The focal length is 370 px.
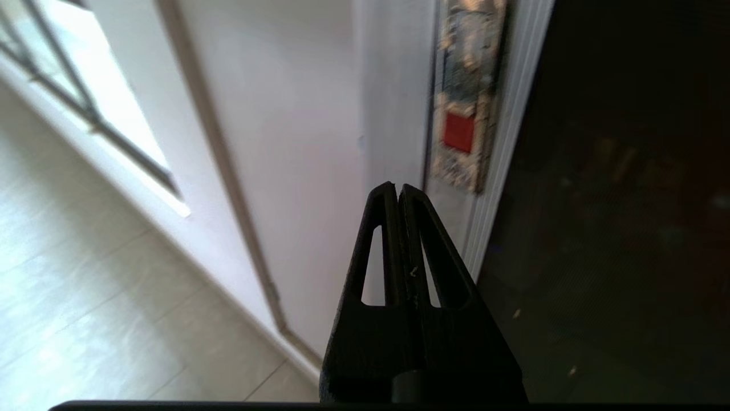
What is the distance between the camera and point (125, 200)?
2.293 meters

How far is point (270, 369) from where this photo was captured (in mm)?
1515

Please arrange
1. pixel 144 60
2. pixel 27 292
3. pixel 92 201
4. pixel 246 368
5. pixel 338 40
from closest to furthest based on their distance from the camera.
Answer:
pixel 338 40 < pixel 144 60 < pixel 246 368 < pixel 27 292 < pixel 92 201

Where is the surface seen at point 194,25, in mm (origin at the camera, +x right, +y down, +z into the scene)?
(-324, -342, 704)

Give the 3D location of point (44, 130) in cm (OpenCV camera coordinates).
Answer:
(-253.1, -58.5, 291.7)

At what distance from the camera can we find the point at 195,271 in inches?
74.52

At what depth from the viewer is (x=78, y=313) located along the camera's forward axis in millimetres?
1762

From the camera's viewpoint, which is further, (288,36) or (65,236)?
(65,236)

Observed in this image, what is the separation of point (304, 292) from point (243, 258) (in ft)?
0.923

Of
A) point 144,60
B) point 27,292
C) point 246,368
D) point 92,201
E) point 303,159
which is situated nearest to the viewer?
point 303,159

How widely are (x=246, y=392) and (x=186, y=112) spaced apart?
1111mm

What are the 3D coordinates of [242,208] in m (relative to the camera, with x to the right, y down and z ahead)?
(-0.341, 0.009, 1.031)

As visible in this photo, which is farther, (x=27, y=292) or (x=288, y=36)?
(x=27, y=292)

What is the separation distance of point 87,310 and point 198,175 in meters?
1.235

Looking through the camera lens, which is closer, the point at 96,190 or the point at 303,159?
the point at 303,159

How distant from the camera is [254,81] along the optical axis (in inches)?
26.14

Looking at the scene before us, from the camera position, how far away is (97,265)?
196.0 centimetres

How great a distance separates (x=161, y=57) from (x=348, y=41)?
1.825ft

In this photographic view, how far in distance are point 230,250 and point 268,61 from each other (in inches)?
32.62

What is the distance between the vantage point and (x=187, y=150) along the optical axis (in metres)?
1.026

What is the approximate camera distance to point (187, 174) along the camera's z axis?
114.9cm

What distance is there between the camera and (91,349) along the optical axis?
1630 millimetres

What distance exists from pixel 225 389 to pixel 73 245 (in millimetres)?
1335
